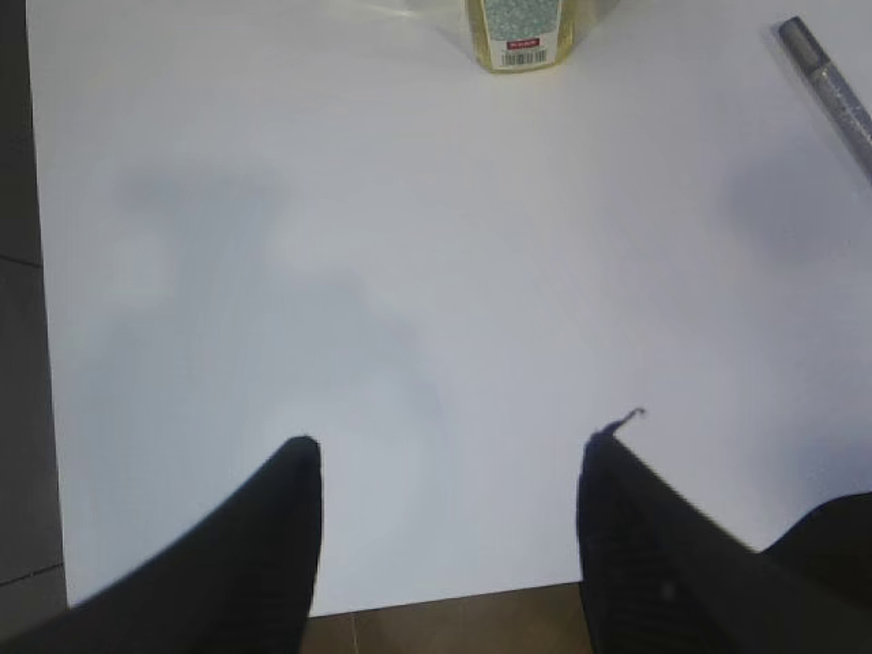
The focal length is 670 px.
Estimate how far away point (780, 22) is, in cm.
39.5
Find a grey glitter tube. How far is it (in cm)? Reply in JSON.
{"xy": [849, 115], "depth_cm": 37.3}
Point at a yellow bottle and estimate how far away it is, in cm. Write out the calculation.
Position in the image: (519, 34)
Endpoints: (473, 36), (574, 36)
Apparent span = 574 - 473 = 101 px
True span: about 5.8 cm
Depth = focal length * true span / apparent span = 670 * 5.8 / 101 = 38.5 cm
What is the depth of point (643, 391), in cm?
37.5
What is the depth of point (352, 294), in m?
0.406
